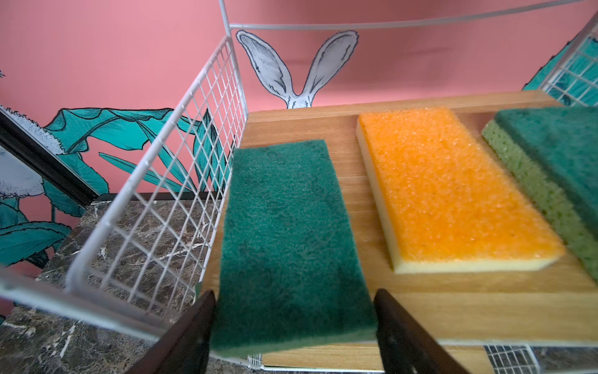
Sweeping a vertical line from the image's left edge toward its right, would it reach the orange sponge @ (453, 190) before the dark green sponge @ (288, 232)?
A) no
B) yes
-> A
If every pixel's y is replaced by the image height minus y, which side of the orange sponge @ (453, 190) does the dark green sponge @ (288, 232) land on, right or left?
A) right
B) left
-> B
